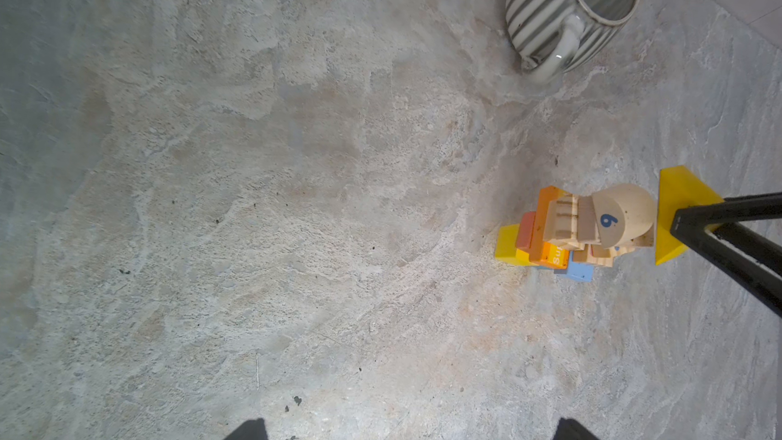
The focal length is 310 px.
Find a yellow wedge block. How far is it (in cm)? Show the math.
Position in the image: (510, 255)
Edges: (501, 227), (517, 265)
Size in the image = √((517 − 501)² + (265 − 227)²) = 41 px
True size ≈ 3.7 cm
Distance from the camera = focal length × true size / size in the image = 310 × 3.7 / 41 = 28.0 cm
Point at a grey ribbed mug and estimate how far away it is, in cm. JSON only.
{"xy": [571, 6], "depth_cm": 23.7}
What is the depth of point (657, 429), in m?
0.392
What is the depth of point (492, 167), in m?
0.295
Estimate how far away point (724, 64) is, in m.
0.446
